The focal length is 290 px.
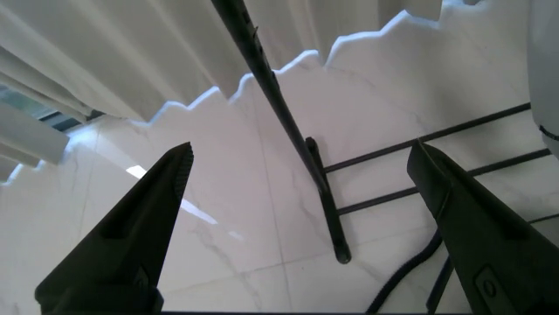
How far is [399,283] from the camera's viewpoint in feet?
2.275

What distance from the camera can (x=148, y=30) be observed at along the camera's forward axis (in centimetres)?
94.3

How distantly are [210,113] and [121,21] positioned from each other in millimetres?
429

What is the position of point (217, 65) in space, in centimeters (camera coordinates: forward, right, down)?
(106.9, -22.5, -35.4)

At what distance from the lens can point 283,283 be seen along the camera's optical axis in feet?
2.540

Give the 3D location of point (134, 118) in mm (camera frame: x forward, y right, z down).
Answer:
(1231, -622, -175)

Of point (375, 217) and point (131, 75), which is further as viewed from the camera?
point (131, 75)

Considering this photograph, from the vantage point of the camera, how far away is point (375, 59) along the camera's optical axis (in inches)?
40.45

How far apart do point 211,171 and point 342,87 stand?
560 mm

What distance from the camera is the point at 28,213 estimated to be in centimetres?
121.6

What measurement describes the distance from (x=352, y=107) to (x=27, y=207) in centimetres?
144.2

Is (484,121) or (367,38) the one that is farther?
(367,38)

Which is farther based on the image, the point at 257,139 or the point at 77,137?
the point at 77,137

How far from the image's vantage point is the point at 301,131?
3.202ft

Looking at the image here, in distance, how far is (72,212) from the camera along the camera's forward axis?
1.142 metres

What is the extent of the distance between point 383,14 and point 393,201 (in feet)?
2.251

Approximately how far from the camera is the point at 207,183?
100.6 centimetres

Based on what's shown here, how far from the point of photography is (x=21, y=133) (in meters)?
1.180

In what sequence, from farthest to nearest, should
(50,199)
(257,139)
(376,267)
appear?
1. (50,199)
2. (257,139)
3. (376,267)

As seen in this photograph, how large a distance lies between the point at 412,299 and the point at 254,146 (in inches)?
25.77

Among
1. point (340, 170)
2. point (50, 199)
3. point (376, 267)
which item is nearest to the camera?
point (376, 267)

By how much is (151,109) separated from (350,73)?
843 millimetres

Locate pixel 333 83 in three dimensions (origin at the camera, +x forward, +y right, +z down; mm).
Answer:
(1039, 205, -276)
